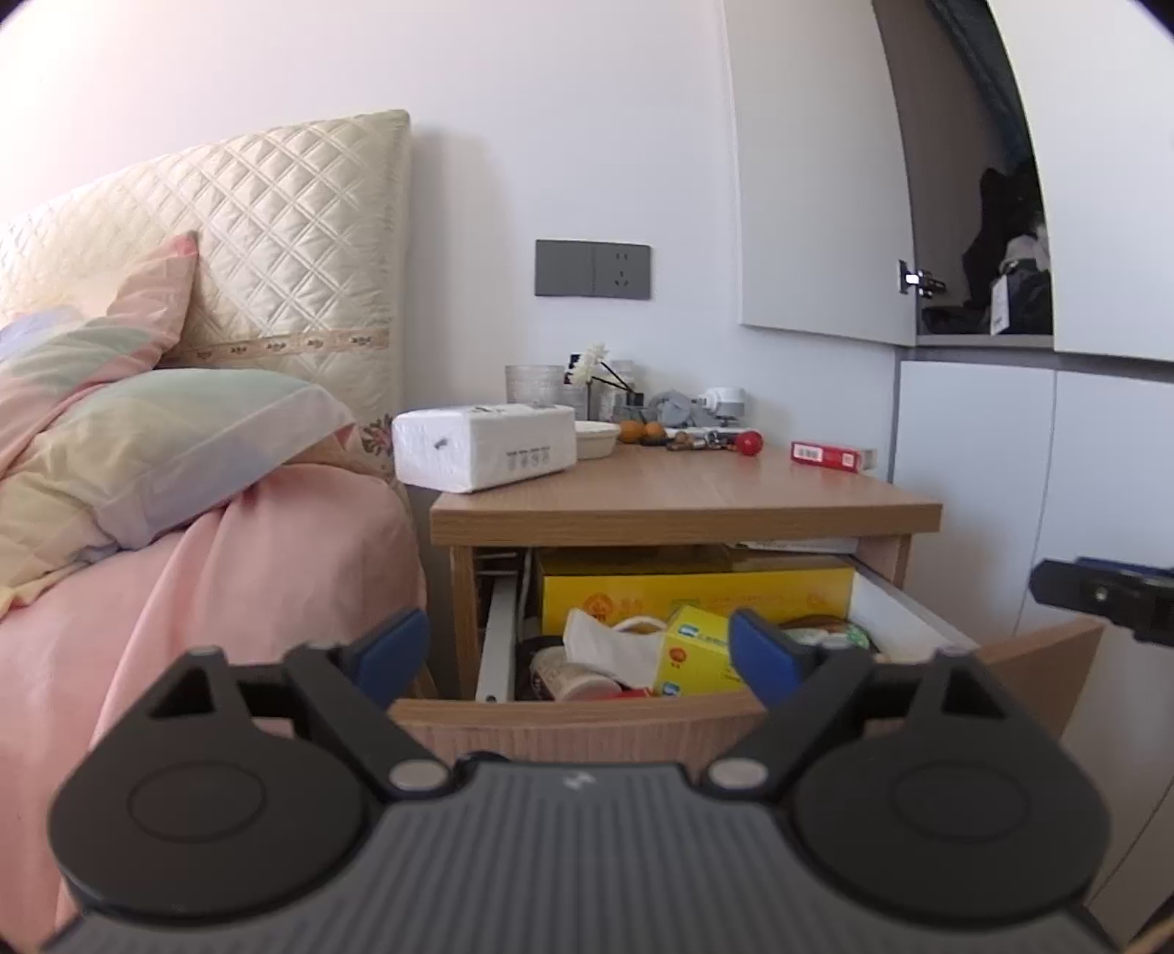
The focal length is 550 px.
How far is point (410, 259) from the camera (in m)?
0.70
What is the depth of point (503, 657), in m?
0.31
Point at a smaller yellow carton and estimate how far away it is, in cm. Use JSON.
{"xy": [694, 650], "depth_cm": 31.2}
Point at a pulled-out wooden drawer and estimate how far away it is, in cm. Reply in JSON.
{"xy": [588, 723], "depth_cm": 17.4}
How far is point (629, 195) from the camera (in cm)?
72.3
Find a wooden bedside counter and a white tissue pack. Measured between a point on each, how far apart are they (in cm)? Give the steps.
Wooden bedside counter: pixel (683, 507), depth ≈ 35.6 cm
White tissue pack: pixel (485, 447), depth ≈ 38.0 cm
Offset across the image ≈ 14.2 cm
Depth offset = 38.0 − 35.6 = 2.4 cm
Distance = √(offset across the image² + depth offset²) = √(14.2² + 2.4²) = 14.4 cm
